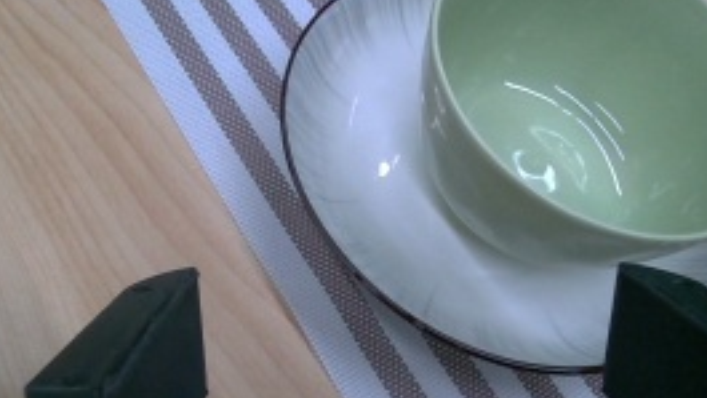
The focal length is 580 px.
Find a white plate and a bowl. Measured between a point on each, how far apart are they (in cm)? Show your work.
White plate: at (524, 313), depth ≈ 21.4 cm
Bowl: at (606, 145), depth ≈ 24.7 cm
Difference across the image ≈ 8.2 cm
Depth difference = 24.7 - 21.4 = 3.3 cm
Total distance = sqrt(difference across the image^2 + depth difference^2) = sqrt(8.2^2 + 3.3^2) = 8.8 cm
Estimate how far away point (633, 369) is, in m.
0.090
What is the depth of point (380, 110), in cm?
24.3
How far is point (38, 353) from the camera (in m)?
0.183
